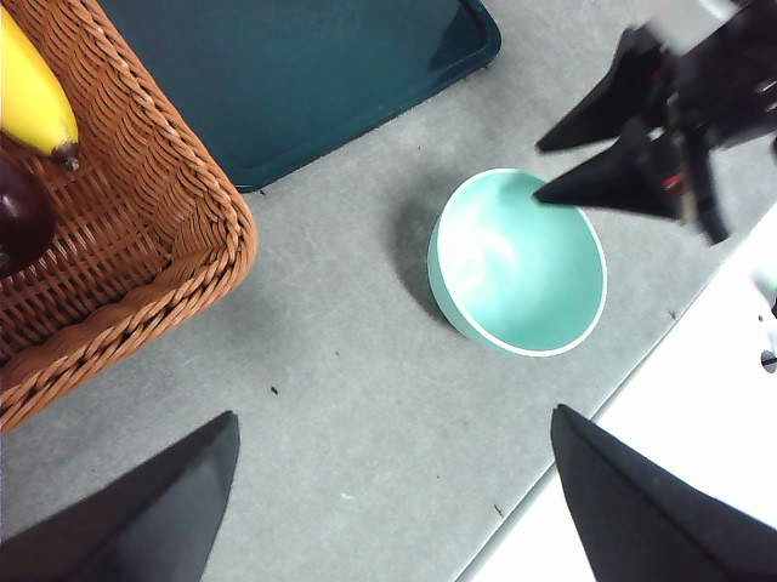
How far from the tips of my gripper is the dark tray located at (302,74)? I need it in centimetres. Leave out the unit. 31.0
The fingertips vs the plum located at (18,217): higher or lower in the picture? lower
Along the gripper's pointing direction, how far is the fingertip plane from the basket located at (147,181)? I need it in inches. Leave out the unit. 7.3
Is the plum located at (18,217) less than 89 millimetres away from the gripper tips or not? no
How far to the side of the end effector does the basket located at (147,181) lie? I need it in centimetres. left: 13.1
